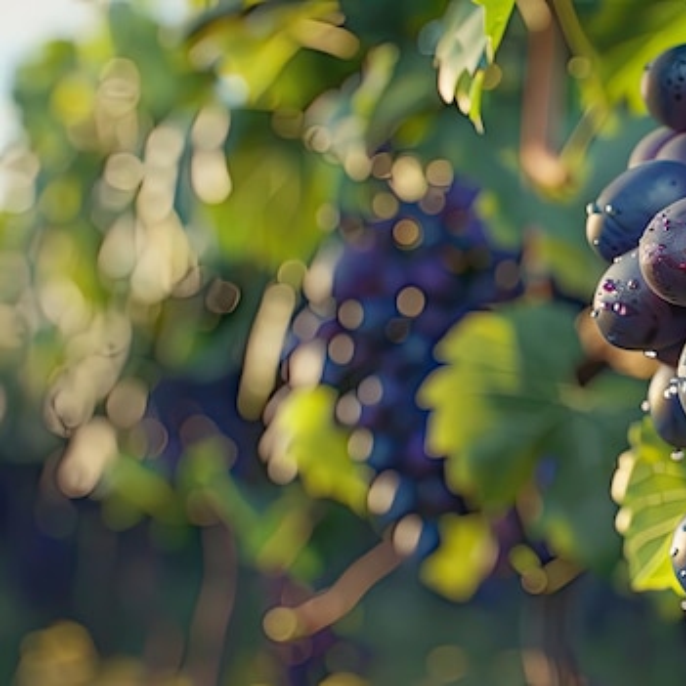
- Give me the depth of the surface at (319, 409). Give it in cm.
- 71.1 cm
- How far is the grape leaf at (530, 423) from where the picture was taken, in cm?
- 68.0 cm
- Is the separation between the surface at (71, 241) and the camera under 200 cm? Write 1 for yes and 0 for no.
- 1
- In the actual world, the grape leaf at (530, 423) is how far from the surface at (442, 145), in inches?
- 4.2 in
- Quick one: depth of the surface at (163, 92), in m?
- 0.743 m
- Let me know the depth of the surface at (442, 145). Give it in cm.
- 71.2 cm
